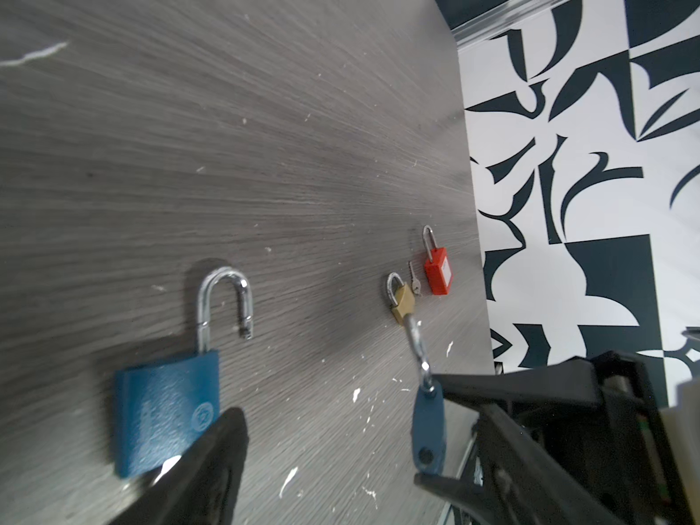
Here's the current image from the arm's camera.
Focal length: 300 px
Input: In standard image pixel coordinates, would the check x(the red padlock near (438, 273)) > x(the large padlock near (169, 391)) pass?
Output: yes
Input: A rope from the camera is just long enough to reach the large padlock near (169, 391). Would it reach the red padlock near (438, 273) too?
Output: no
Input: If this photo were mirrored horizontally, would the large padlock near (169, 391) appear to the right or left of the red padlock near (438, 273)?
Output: right
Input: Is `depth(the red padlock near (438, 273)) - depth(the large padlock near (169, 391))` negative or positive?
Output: positive
